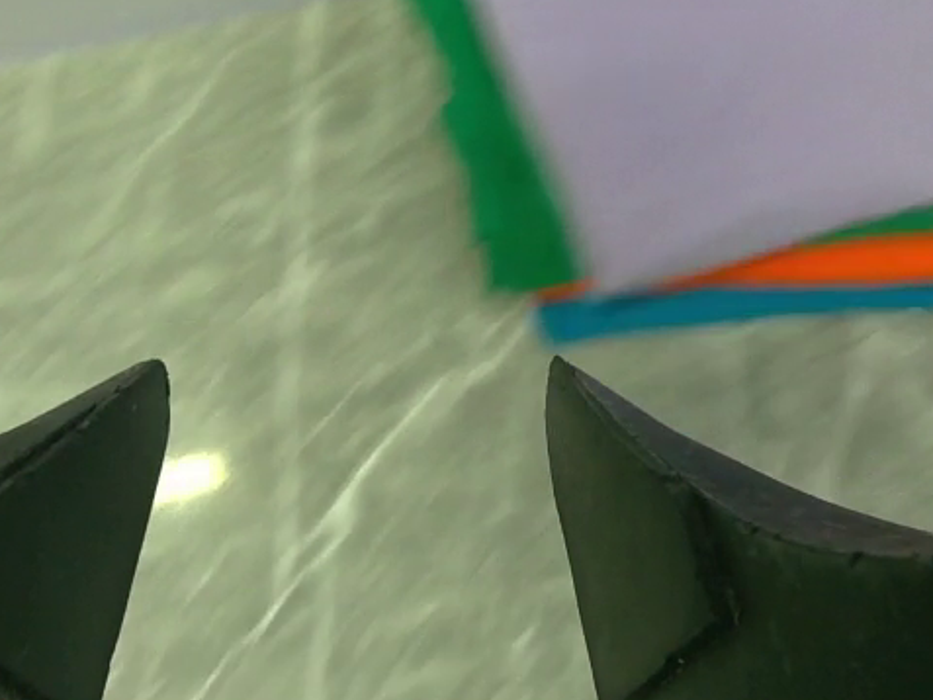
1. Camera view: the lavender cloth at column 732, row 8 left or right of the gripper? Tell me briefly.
My answer: right.
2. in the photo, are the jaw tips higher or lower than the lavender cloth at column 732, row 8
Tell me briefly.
The jaw tips are lower in the photo.
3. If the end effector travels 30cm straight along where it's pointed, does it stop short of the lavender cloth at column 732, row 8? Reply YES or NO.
NO
